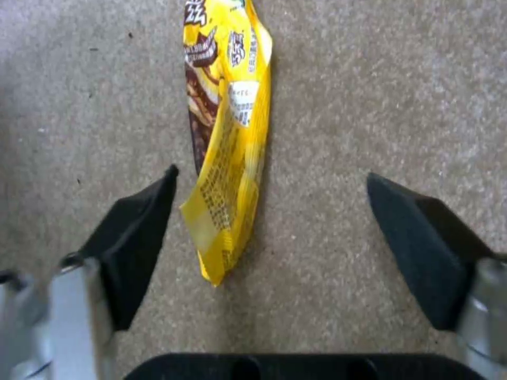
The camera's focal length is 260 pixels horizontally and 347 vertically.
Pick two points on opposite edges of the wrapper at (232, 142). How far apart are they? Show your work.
True size ≈ 5.2 cm
Edges: (193, 142), (267, 143)
Apparent size = √((267 − 193)² + (143 − 142)²) = 74 px
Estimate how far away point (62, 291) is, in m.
0.068
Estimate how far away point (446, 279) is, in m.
0.080
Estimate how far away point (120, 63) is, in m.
0.222
